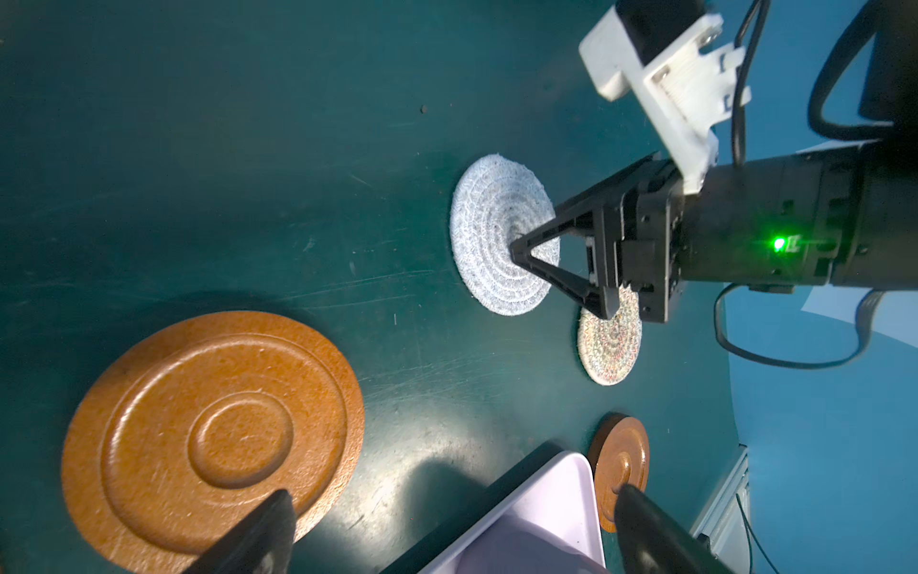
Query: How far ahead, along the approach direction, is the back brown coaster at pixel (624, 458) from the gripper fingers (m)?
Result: 0.174m along the approach axis.
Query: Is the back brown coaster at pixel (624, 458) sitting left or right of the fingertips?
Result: It's right for the back brown coaster at pixel (624, 458).
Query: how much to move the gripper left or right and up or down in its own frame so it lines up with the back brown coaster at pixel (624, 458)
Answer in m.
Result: The sideways and vertical offset from the gripper's axis to the back brown coaster at pixel (624, 458) is 0.182m right and 0.192m down.
